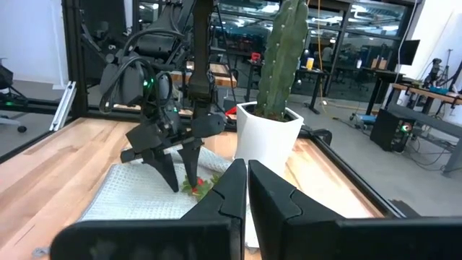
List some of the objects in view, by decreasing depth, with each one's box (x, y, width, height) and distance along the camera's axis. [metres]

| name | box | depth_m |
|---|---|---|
| office chair | [332, 68, 14, 16] | 4.761 |
| office chair | [349, 70, 20, 22] | 4.746 |
| yellow bottle | [306, 58, 8, 12] | 4.194 |
| black monitor | [400, 40, 20, 26] | 3.430 |
| black tripod | [437, 49, 16, 40] | 3.192 |
| black computer tower | [370, 109, 45, 43] | 3.009 |
| white plant pot | [235, 102, 69, 75] | 0.470 |
| green cactus | [255, 0, 53, 121] | 0.429 |
| white bubble wrap sheet | [78, 147, 180, 101] | 0.408 |

